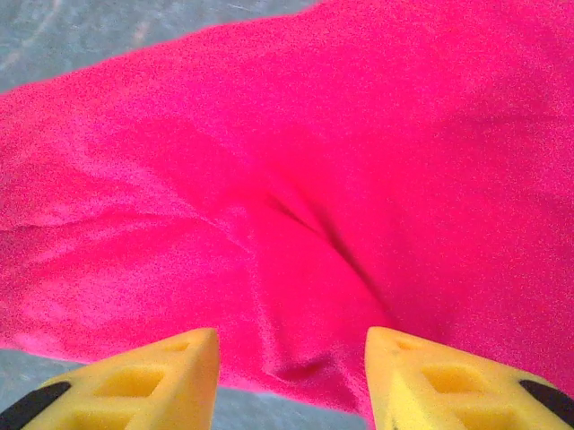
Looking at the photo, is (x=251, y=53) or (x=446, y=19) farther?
(x=251, y=53)

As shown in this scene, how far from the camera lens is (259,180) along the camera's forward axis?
7.51 inches

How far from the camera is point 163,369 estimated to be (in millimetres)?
70

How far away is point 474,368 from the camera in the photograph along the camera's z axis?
69 mm

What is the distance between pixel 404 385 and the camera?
6.5 centimetres

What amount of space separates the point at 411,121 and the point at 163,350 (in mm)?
141

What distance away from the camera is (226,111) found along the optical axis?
8.11 inches

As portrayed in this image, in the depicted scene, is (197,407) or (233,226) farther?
(233,226)

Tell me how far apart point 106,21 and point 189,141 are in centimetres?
14.6

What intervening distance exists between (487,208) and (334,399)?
0.378ft

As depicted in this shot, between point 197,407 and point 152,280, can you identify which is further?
point 152,280

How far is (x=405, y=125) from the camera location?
6.46 inches

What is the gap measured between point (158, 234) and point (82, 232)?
0.257 feet

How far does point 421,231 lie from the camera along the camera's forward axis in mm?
160

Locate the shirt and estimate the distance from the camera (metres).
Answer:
(305, 206), 0.179 metres

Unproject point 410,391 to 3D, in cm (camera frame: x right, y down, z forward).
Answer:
(2.1, 3.2, 6.2)

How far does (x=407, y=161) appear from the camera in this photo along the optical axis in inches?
6.42

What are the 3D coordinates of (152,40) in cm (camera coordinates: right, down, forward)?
(-10.0, -12.4, 25.1)
